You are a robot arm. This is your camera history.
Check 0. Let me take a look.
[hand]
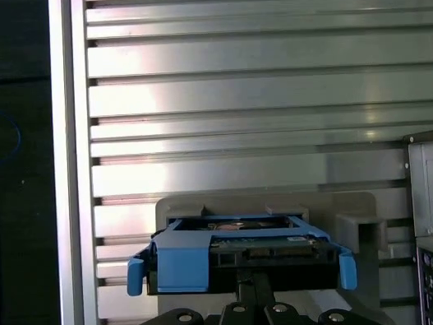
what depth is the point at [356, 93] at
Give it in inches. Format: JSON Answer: {"value_in": 13}
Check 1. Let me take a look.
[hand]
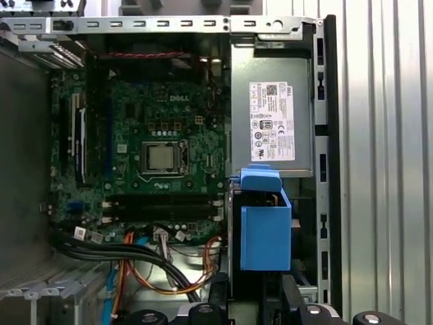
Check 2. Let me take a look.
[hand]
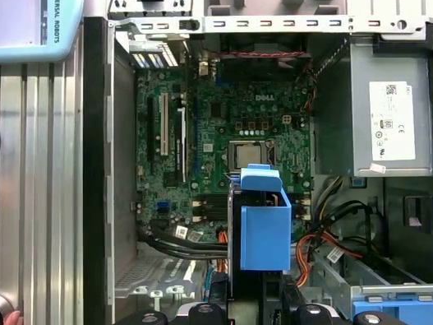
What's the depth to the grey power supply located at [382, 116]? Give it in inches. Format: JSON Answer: {"value_in": 12}
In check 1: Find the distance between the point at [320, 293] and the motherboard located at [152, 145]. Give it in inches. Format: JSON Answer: {"value_in": 11}
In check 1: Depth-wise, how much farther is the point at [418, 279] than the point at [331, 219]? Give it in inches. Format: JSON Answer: {"value_in": 6}
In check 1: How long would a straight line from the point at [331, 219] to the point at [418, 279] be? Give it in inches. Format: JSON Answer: {"value_in": 11}
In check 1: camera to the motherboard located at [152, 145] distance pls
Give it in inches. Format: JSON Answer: {"value_in": 18}
